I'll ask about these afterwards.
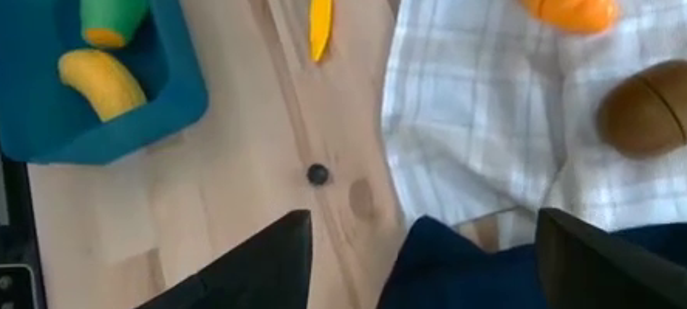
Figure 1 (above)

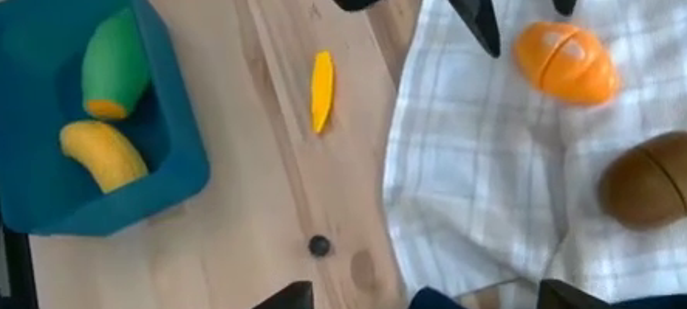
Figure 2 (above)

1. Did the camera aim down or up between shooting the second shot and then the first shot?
down
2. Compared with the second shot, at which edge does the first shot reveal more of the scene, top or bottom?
bottom
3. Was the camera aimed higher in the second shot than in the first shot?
yes
